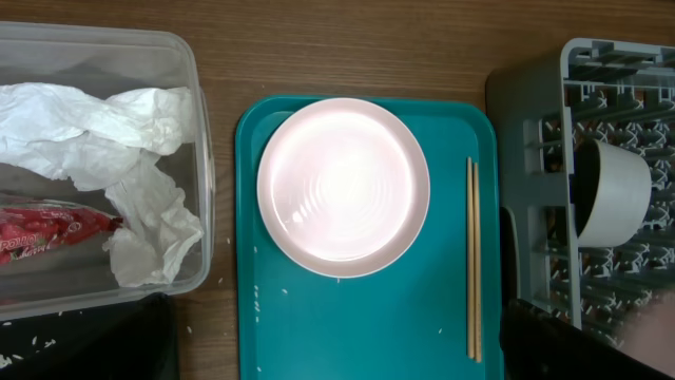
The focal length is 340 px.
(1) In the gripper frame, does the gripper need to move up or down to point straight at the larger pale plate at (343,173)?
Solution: down
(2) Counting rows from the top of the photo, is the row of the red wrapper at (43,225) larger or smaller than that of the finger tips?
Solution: smaller
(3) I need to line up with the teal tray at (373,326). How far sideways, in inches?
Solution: 1.6 in right
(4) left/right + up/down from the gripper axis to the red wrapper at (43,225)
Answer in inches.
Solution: 8.3 in left, 2.2 in down
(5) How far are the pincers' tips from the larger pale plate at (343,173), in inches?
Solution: 11.3 in
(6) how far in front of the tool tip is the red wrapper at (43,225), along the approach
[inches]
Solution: 5.3 in
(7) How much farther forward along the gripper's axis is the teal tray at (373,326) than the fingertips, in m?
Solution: 0.207 m
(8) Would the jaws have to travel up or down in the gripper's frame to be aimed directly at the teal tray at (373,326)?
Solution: down
